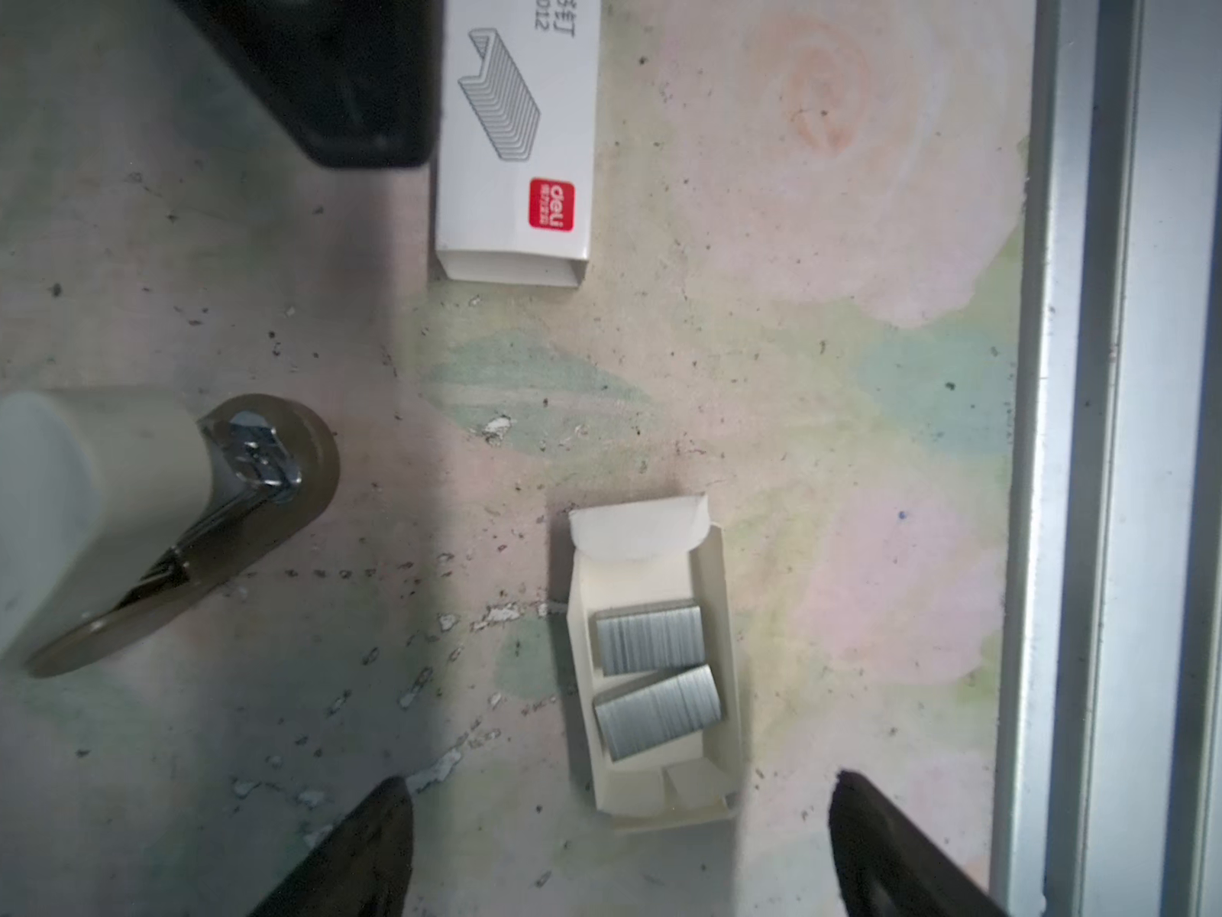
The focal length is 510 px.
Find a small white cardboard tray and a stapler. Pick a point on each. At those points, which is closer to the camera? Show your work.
Small white cardboard tray: pixel (638, 580), depth: about 11.9 cm
Stapler: pixel (63, 517), depth: about 7.2 cm
Compare the depths: 7.2 < 11.9
Answer: stapler
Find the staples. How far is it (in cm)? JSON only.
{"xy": [651, 639], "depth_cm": 11.5}
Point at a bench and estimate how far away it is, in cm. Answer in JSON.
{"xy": [819, 399], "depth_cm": 11.9}
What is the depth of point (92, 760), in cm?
12.0
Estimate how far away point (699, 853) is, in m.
0.12
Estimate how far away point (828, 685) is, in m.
0.12
